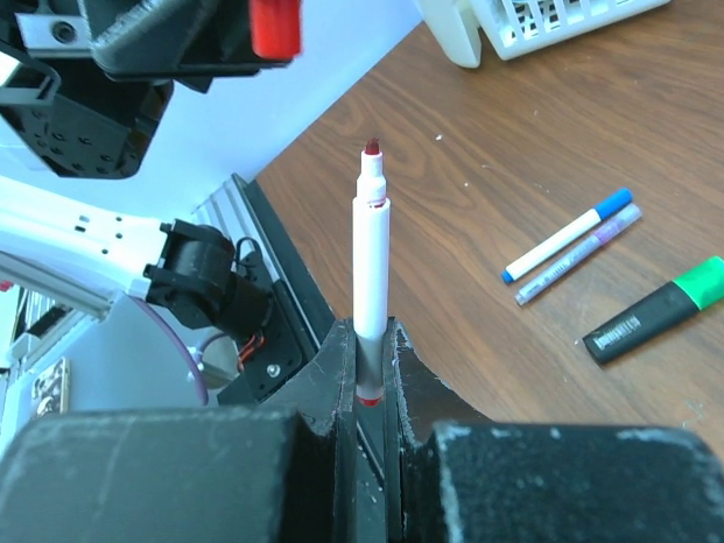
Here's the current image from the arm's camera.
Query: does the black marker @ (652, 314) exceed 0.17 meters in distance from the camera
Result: yes
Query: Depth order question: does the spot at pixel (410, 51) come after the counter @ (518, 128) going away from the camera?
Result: yes
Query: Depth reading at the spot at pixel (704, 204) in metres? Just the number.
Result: 0.337
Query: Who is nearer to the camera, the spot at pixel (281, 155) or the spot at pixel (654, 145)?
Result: spot at pixel (654, 145)
